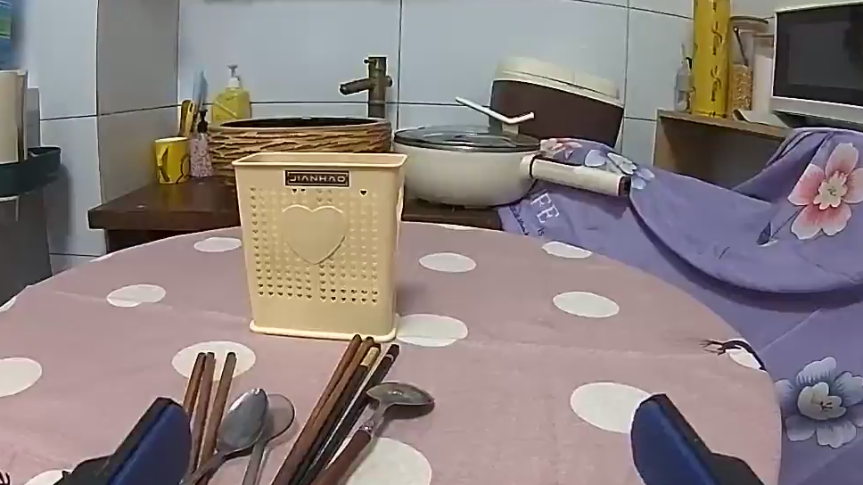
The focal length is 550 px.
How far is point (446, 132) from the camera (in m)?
1.092
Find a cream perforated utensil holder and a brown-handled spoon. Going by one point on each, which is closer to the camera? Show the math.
Cream perforated utensil holder: at (317, 214), depth ≈ 44.5 cm
Brown-handled spoon: at (391, 395), depth ≈ 36.8 cm
Compare the depths: 36.8 < 44.5
Closer to the camera: brown-handled spoon
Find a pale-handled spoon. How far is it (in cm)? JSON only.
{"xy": [283, 411], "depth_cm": 36.0}
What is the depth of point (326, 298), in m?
0.470
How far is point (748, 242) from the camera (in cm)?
74.8
